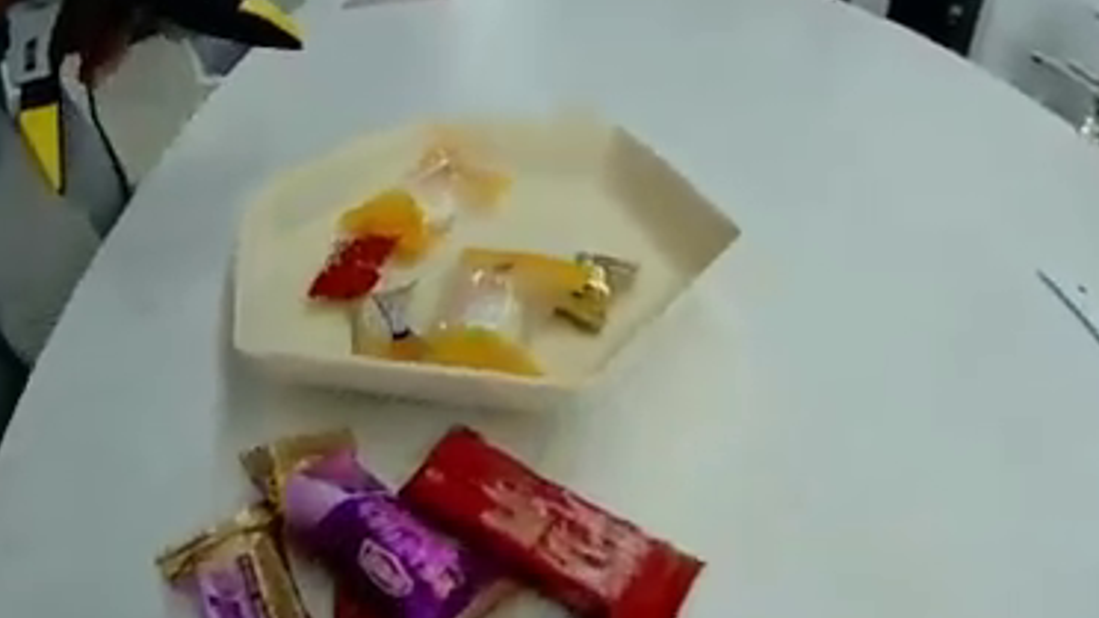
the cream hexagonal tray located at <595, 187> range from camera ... 0.315 m
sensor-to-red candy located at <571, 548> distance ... 0.160 m
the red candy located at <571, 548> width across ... 0.027 m
